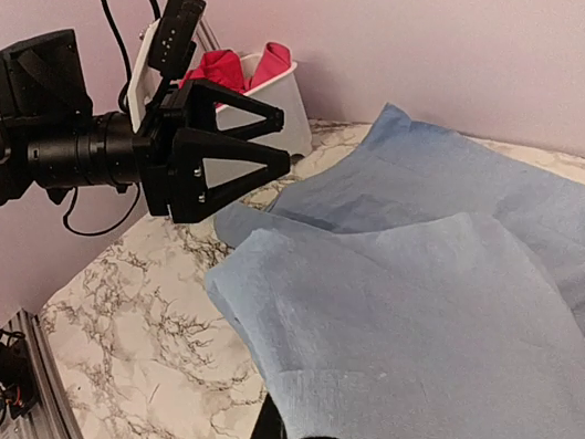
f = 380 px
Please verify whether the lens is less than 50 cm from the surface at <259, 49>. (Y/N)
N

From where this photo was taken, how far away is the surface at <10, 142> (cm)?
24.7 cm

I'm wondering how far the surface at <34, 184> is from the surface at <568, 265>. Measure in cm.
89.4 cm

